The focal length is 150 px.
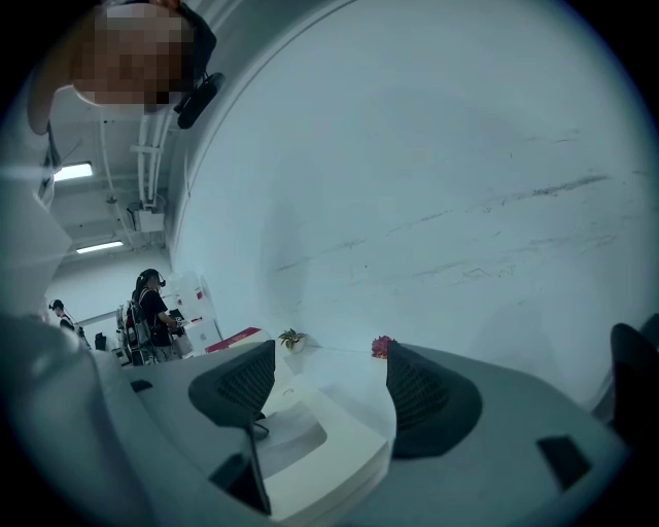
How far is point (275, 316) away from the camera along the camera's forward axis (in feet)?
2.038

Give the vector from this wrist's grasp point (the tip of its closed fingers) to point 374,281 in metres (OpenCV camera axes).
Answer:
(0.115, -0.012, 0.260)

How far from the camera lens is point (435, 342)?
0.302m

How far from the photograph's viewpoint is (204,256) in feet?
3.549

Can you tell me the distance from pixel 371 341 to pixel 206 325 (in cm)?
147.8

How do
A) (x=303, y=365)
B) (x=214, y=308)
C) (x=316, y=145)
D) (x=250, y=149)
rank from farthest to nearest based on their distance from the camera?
1. (x=214, y=308)
2. (x=250, y=149)
3. (x=303, y=365)
4. (x=316, y=145)

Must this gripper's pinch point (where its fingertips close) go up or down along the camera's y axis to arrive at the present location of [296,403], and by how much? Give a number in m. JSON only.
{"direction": "down", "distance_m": 0.255}

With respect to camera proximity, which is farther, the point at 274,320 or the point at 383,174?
the point at 274,320

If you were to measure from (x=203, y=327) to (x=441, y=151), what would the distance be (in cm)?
180.6

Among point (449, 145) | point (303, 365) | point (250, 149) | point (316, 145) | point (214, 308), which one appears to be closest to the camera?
point (449, 145)

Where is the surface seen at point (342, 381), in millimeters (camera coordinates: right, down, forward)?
(31, 286, 327)

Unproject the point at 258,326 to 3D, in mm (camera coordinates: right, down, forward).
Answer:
(-361, 320, 726)

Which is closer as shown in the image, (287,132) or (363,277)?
(363,277)

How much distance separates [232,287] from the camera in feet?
2.718

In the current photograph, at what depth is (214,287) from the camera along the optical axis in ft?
3.382

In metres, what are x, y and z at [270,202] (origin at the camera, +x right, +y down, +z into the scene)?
(-0.215, -0.226, 0.522)

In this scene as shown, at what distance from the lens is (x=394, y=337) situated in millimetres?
356

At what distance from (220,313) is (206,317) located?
31.8 cm

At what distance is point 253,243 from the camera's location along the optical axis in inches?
24.32

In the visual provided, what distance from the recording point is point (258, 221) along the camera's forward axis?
22.69 inches

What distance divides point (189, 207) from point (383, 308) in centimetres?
191.1

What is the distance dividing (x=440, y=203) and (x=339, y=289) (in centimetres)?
31.9

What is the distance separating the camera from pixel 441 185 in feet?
0.826

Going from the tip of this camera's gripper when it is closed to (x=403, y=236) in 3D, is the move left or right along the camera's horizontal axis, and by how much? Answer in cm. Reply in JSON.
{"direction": "right", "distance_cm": 16.5}

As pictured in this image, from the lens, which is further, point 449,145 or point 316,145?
point 316,145

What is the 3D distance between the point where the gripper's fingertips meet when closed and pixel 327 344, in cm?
43.6

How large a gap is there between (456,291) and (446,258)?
73 millimetres
